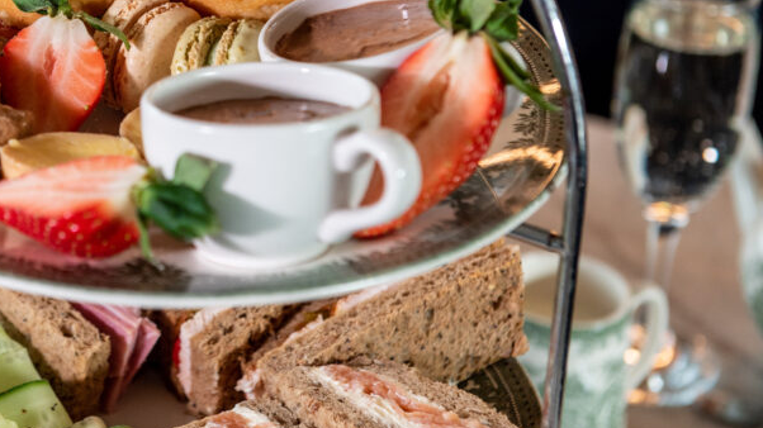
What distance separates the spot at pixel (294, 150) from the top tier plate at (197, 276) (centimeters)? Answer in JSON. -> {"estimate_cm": 3.9}
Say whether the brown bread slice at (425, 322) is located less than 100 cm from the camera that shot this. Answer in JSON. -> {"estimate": true}
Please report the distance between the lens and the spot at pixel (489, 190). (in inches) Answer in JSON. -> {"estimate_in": 19.3}
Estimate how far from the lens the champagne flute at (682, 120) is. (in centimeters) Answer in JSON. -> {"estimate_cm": 76.3}
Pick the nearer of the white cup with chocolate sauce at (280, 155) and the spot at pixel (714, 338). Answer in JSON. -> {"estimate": "white cup with chocolate sauce at (280, 155)"}
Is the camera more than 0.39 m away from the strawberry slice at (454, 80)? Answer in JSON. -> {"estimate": true}
